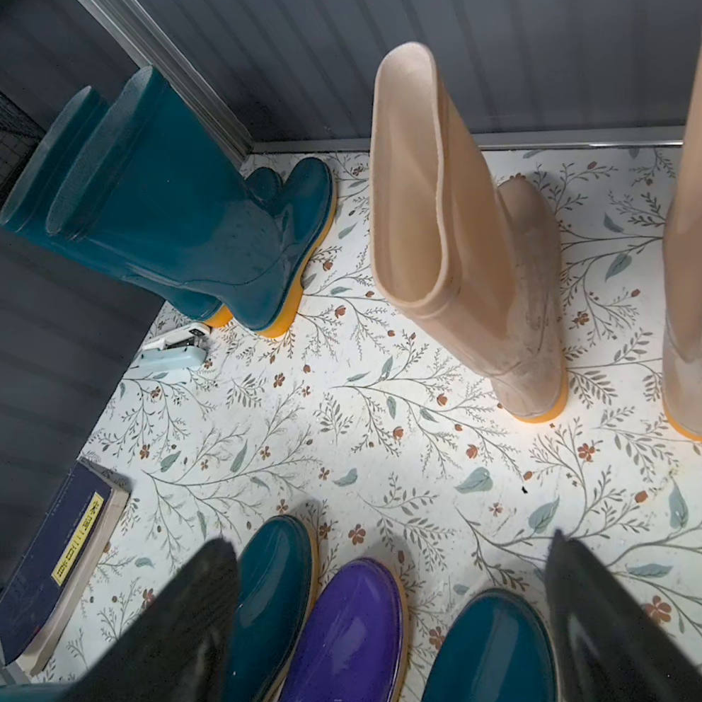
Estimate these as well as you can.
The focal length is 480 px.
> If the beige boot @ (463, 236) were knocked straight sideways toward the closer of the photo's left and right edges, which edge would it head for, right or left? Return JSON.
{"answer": "right"}
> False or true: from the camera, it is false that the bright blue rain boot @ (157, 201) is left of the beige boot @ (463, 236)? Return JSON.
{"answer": "false"}
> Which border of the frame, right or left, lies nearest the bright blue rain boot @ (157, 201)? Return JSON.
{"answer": "left"}
